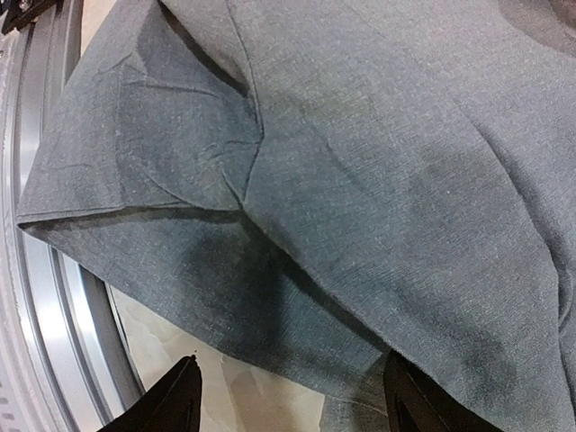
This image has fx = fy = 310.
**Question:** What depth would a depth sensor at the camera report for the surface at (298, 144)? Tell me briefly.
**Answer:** Looks like 109 millimeters.

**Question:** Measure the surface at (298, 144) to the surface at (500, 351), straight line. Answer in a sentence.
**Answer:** I get 109 millimeters.

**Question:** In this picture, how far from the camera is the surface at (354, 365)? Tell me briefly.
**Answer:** 101 millimeters, roughly.

